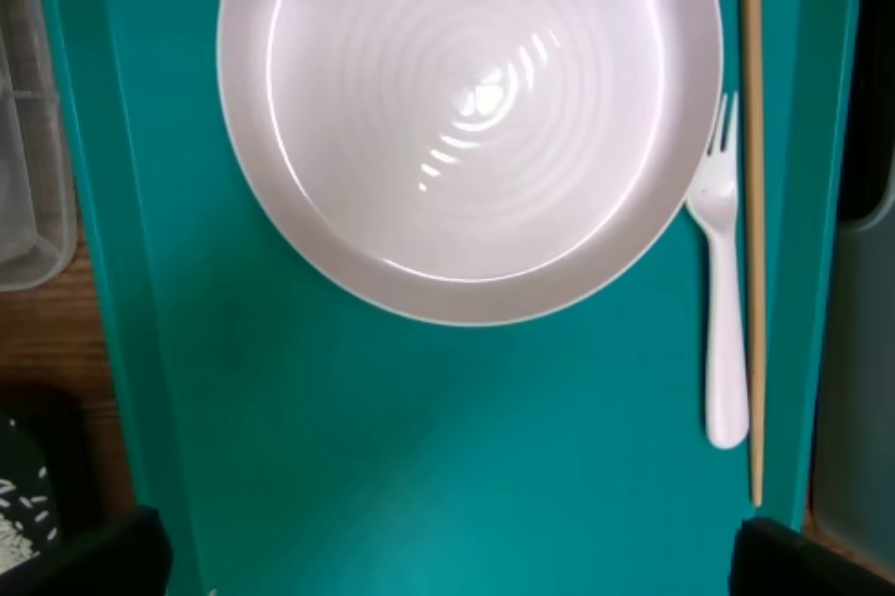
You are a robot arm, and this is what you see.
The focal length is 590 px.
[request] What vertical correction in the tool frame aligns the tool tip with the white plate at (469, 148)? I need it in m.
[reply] up 0.033
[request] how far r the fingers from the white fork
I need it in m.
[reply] 0.209
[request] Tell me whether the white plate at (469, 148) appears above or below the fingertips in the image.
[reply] above
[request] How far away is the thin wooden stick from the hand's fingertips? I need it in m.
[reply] 0.225
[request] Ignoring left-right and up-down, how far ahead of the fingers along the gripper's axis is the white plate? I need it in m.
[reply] 0.174
